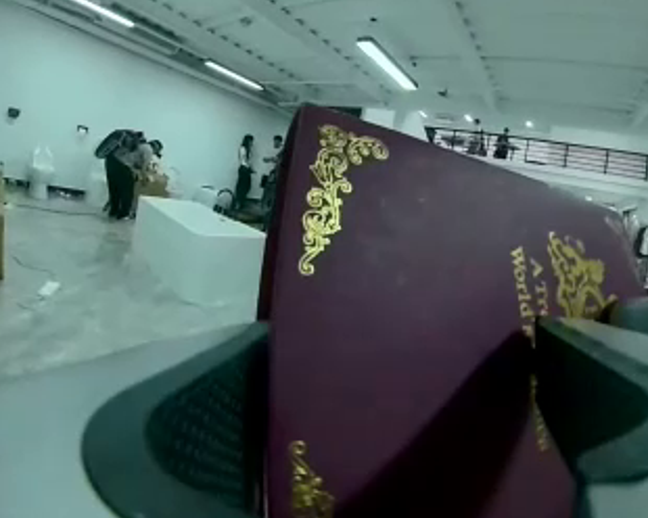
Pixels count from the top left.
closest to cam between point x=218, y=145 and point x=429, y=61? Point x=429, y=61
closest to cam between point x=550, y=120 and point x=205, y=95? Point x=550, y=120
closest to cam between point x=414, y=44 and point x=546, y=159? Point x=414, y=44
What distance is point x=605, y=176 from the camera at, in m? 4.43 m
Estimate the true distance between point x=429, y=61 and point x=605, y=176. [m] 4.59 m
